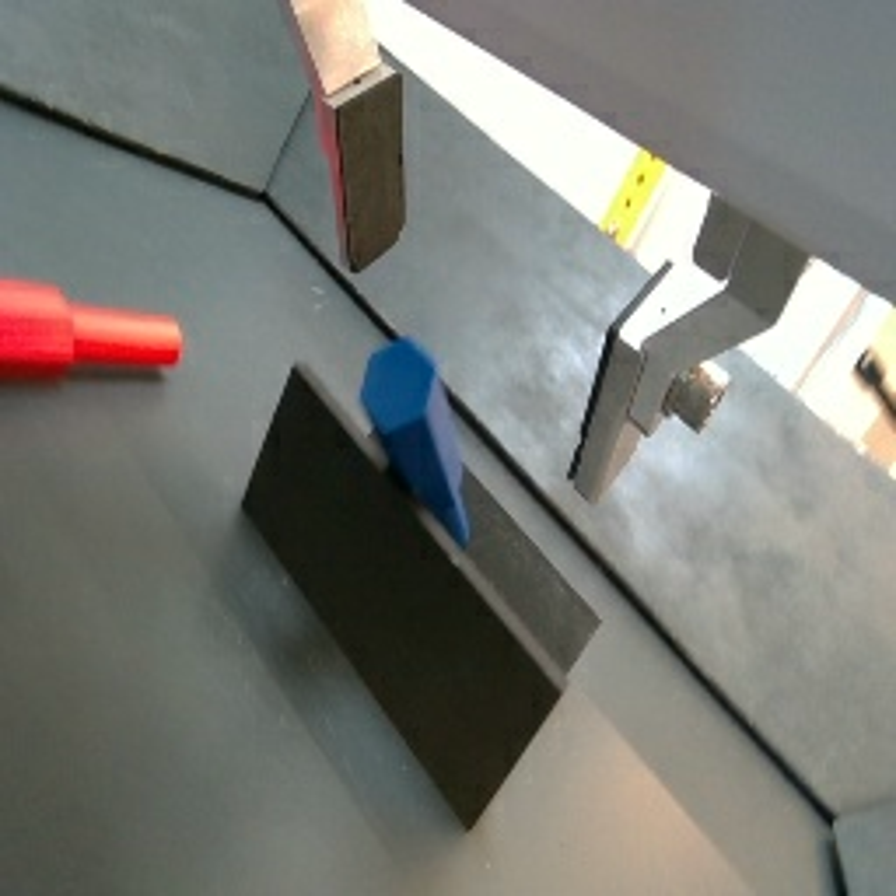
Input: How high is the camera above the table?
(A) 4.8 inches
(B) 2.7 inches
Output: A
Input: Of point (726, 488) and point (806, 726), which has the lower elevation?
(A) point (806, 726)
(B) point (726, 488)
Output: A
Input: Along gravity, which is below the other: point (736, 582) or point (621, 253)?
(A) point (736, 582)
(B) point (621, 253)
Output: A
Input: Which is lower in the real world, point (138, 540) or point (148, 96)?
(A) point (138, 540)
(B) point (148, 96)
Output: A
